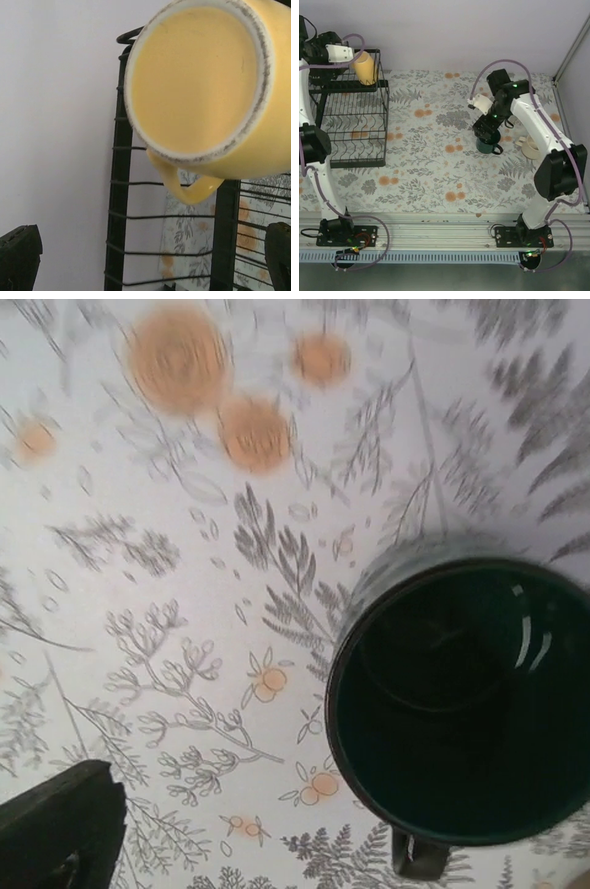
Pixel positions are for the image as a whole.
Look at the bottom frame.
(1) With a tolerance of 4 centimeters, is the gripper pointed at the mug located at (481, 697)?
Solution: No.
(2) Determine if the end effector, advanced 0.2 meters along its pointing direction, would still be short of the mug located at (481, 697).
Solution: No.
